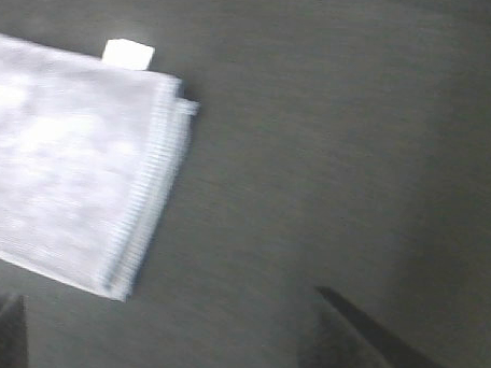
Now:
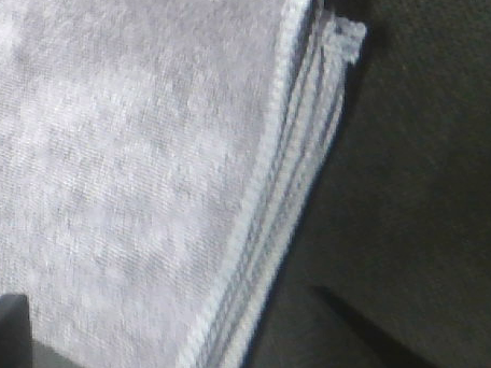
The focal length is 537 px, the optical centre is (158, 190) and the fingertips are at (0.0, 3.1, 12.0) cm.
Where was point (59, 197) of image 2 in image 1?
[42, 178]
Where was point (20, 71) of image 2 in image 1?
[25, 113]
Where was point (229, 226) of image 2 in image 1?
[131, 184]
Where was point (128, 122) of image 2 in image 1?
[84, 139]
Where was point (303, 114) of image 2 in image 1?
[170, 135]
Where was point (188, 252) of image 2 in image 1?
[113, 199]
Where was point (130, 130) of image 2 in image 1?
[85, 143]
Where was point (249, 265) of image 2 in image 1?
[143, 204]
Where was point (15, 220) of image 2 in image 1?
[10, 192]
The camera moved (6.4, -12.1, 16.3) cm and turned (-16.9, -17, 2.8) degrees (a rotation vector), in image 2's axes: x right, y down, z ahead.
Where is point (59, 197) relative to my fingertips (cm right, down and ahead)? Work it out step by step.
In image 1: (42, 178)
Lens distortion: small
With the camera's turn undone = (42, 178) rotated by (16.9, 17, -2.8) degrees = (198, 16)
Shift in y = 16 − 197 = -181 px
Pixels from centre = 16 − 190 = -174 px
Depth = (focal length × move down − pixels from centre × move ahead) ÷ shift = (537 × (-12.1) − (-174) × 16.3) ÷ (-181) = (-6497.7 − (-2836.2)) ÷ (-181) = -3661.5 ÷ (-181) = 20.2 cm
Right of the camera = (x − centre x) × depth ÷ focal length = (59 − 158) × 20.2 ÷ 537 = -3.7 cm
Down from the camera = (y − centre y) × depth ÷ focal length = (197 − 190) × 20.2 ÷ 537 = 0.3 cm
From the fingertips = (right, down, depth) − fingertips = (-3.7, 0.3, 20.2) − (0.0, 3.1, 12.0) = (-3.7, -2.8, 8.2) cm
Between the fingers? no
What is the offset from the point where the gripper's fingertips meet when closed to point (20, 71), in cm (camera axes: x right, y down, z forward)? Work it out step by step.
In image 1: (25, 113)
Lens distortion: small
With the camera's turn undone = (25, 113) rotated by (16.9, 17, -2.8) degrees = (176, -54)
Shift in x = 176 − 20 = 156 px
Pixels from centre = 176 − 158 = 18 px
Depth = (focal length × move right − pixels from centre × move ahead) ÷ shift = (537 × 6.4 − 18 × 16.3) ÷ 156 = (3436.8 − 293.4) ÷ 156 = 3143.4 ÷ 156 = 20.2 cm
Right of the camera = (x − centre x) × depth ÷ focal length = (20 − 158) × 20.2 ÷ 537 = -5.2 cm
Down from the camera = (y − centre y) × depth ÷ focal length = (71 − 190) × 20.2 ÷ 537 = -4.5 cm
From the fingertips = (right, down, depth) − fingertips = (-5.2, -4.5, 20.2) − (0.0, 3.1, 12.0) = (-5.2, -7.6, 8.2) cm
Between the fingers? no
